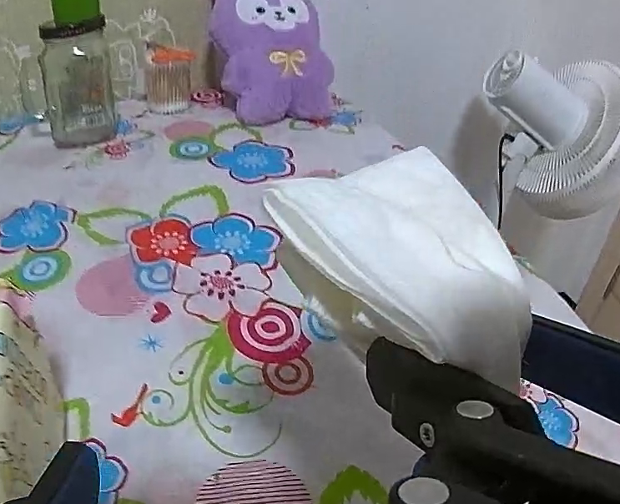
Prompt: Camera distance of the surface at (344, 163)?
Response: 523 mm.

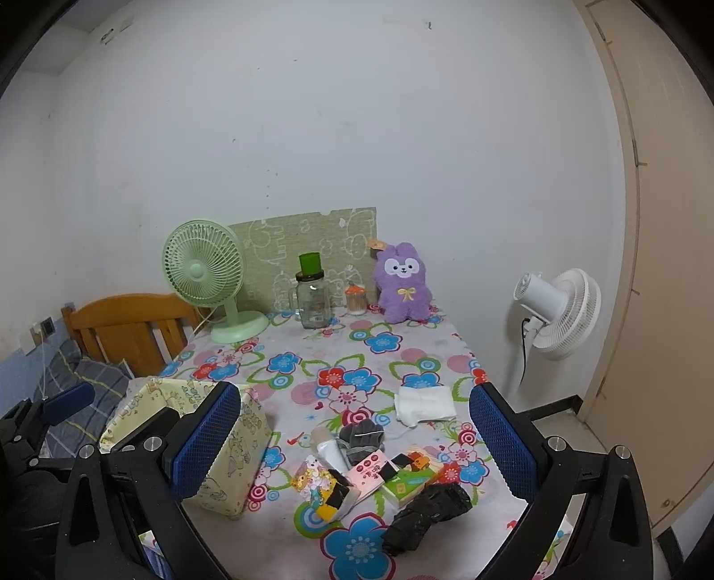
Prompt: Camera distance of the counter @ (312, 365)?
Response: 545 mm.

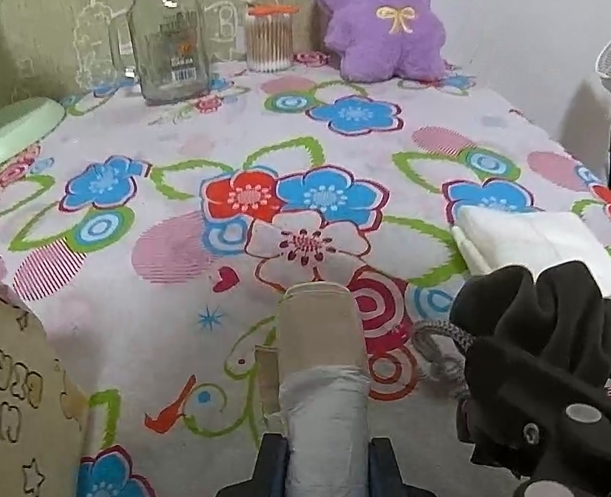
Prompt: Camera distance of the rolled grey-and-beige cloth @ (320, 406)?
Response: 114 mm.

